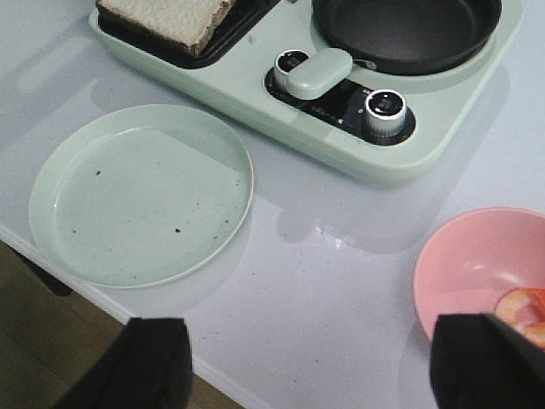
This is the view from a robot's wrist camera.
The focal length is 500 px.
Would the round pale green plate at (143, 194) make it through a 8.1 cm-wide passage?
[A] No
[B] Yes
[A] No
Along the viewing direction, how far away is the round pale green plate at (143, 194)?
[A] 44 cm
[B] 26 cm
[A] 44 cm
